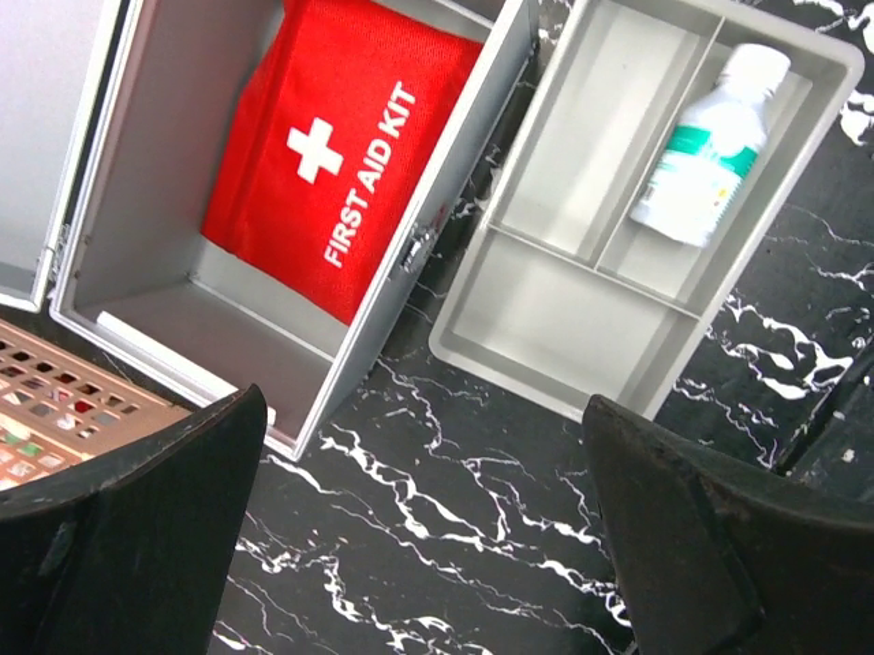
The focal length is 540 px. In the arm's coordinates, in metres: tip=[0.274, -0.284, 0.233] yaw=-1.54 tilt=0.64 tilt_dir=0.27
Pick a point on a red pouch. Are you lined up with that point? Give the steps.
Red pouch: pixel (347, 103)
Where the gripper would land if it went straight down: (483, 281)
Gap right in the image ≈ -0.076 m
Gap up in the image ≈ 0.105 m
Image right, in the arm's axes = (cos(yaw), sin(yaw)) = (cos(-1.54), sin(-1.54)) = (0.031, -1.000)
Image up, in the arm's axes = (-sin(yaw), cos(yaw)) = (1.000, 0.031)
Move = gap right × image right + gap up × image up = -0.076 × (0.031, -1.000) + 0.105 × (1.000, 0.031) = (0.103, 0.079) m
Goal = tip + move = (0.274, -0.284) + (0.103, 0.079) = (0.377, -0.205) m
Length of the move = √(0.103² + 0.079²) = 0.130 m
Lined up (within 0.02 m)? 0.130 ≥ 0.02, so no
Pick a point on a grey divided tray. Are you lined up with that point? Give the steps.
Grey divided tray: pixel (575, 303)
Where the gripper would land if it went straight down: (483, 281)
Gap right in the image ≈ 0.060 m
Gap up in the image ≈ -0.013 m
Image right, in the arm's axes = (cos(yaw), sin(yaw)) = (cos(-1.54), sin(-1.54)) = (0.031, -1.000)
Image up, in the arm's axes = (-sin(yaw), cos(yaw)) = (1.000, 0.031)
Move = gap right × image right + gap up × image up = 0.060 × (0.031, -1.000) + (-0.013) × (1.000, 0.031) = (-0.011, -0.060) m
Goal = tip + move = (0.274, -0.284) + (-0.011, -0.060) = (0.263, -0.344) m
Length of the move = √((-0.011)² + (-0.060)²) = 0.061 m
Lined up (within 0.02 m)? 0.061 ≥ 0.02, so no
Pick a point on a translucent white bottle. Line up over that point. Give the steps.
Translucent white bottle: pixel (717, 139)
Where the gripper would land if it went straight down: (483, 281)
Gap right in the image ≈ 0.120 m
Gap up in the image ≈ 0.083 m
Image right, in the arm's axes = (cos(yaw), sin(yaw)) = (cos(-1.54), sin(-1.54)) = (0.031, -1.000)
Image up, in the arm's axes = (-sin(yaw), cos(yaw)) = (1.000, 0.031)
Move = gap right × image right + gap up × image up = 0.120 × (0.031, -1.000) + 0.083 × (1.000, 0.031) = (0.087, -0.117) m
Goal = tip + move = (0.274, -0.284) + (0.087, -0.117) = (0.361, -0.401) m
Length of the move = √(0.087² + (-0.117)²) = 0.146 m
Lined up before the move (within 0.02 m)? 0.146 ≥ 0.02, so no
